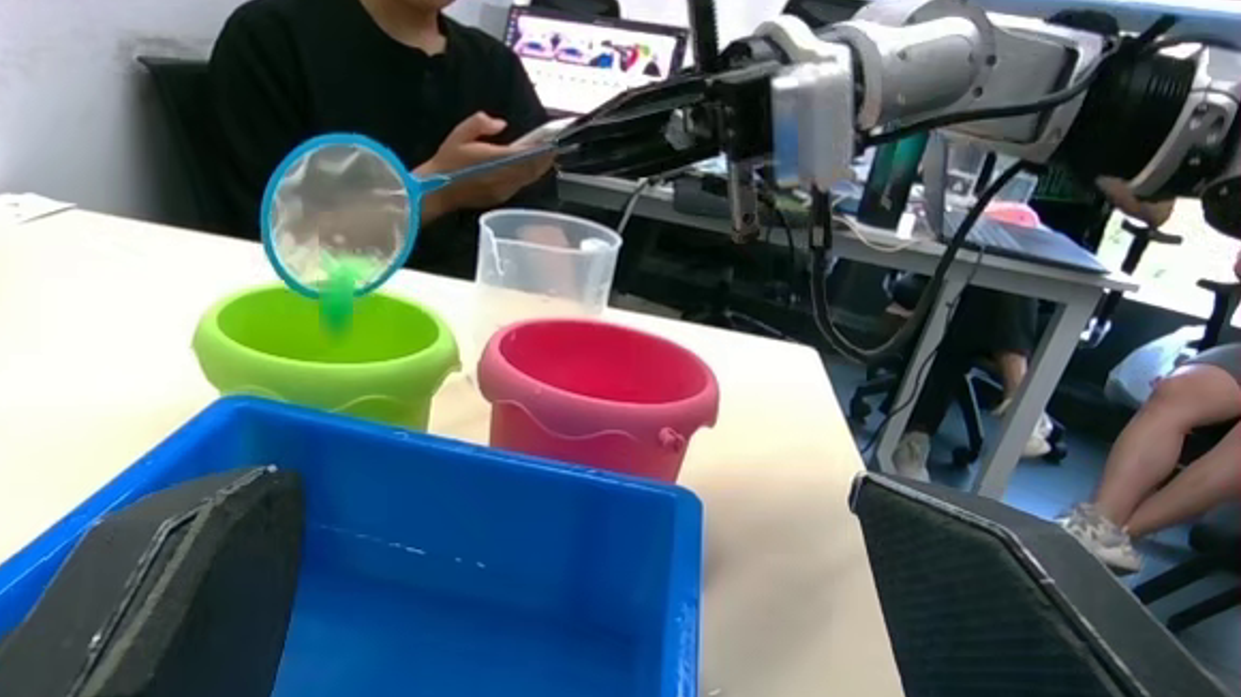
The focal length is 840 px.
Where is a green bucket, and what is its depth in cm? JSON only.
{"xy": [384, 343], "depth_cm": 43.7}
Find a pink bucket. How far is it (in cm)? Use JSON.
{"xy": [604, 417], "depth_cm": 33.7}
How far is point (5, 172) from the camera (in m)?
0.79
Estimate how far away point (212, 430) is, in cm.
32.2
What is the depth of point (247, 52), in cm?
92.7
